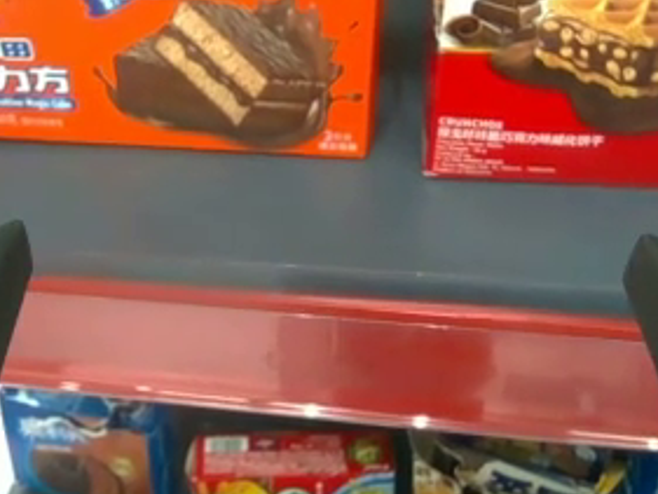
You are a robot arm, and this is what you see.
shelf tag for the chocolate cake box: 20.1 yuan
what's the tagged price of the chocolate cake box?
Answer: 20.1 yuan
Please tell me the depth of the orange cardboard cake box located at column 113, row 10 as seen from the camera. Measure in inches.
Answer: 10.2 in
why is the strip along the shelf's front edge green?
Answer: It's not green, it's red.
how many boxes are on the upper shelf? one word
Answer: Two
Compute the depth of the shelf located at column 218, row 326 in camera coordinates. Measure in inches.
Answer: 9.6 in
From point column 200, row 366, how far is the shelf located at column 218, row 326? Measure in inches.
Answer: 0.7 in
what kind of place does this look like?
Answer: It looks like store-style shelving stocked with packaged snacks.
